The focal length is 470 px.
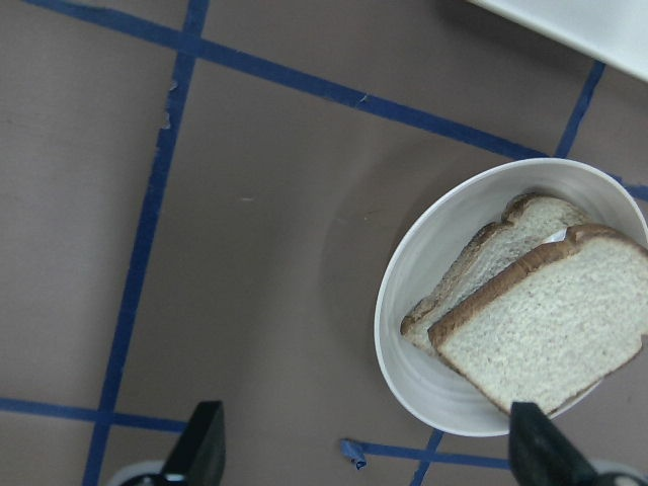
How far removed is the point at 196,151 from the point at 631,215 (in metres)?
0.277

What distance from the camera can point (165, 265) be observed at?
0.283 metres

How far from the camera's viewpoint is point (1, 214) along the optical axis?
0.257 meters

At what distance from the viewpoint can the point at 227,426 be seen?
329mm

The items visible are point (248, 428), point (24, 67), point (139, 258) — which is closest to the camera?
point (24, 67)

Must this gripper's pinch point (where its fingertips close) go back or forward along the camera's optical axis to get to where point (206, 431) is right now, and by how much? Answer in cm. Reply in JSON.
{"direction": "back", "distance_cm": 3.5}

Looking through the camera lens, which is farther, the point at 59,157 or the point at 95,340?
the point at 95,340

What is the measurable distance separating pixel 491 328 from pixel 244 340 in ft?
0.527

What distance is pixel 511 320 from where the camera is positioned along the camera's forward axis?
11.83 inches

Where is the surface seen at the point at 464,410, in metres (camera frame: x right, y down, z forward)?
(0.100, 0.121, 0.343)

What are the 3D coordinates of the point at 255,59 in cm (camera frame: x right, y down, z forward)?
(-3.9, -10.1, 25.6)

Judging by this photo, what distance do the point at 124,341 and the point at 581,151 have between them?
321mm

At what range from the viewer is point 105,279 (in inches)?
10.99

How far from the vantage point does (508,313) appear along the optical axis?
298mm

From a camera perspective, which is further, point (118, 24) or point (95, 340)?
point (95, 340)

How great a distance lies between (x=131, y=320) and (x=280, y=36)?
190mm

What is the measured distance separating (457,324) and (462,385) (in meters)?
0.074

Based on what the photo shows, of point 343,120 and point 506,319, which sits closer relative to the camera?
point 343,120

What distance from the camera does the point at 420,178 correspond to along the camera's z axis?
296 mm

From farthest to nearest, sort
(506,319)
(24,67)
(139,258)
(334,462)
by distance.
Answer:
(334,462) > (506,319) > (139,258) > (24,67)

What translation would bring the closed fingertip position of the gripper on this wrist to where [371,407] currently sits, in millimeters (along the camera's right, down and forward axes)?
(20, 63, 187)

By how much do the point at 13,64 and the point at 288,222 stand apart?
0.164 m

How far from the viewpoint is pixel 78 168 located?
25.7 cm

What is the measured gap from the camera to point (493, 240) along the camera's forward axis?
29.9 cm

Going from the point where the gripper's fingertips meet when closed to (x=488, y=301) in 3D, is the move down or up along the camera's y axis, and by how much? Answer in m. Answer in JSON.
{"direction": "up", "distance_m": 0.022}

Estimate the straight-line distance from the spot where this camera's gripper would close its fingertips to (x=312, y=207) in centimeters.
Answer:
15.3

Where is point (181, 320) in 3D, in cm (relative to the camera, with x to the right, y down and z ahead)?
(-9.1, 4.8, 29.7)
